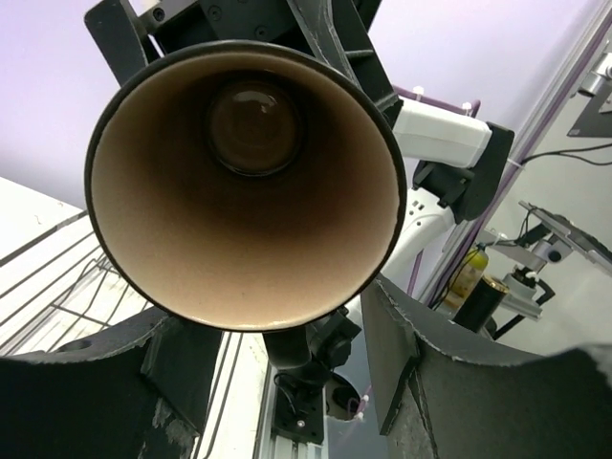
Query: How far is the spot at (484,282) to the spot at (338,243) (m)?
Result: 0.881
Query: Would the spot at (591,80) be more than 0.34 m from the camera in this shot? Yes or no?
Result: Yes
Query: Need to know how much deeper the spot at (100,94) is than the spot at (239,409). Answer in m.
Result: 0.223
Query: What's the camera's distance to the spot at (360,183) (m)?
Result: 0.102
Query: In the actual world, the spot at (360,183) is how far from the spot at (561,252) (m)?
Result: 0.845
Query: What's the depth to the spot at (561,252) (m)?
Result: 0.773
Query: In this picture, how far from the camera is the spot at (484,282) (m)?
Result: 0.885
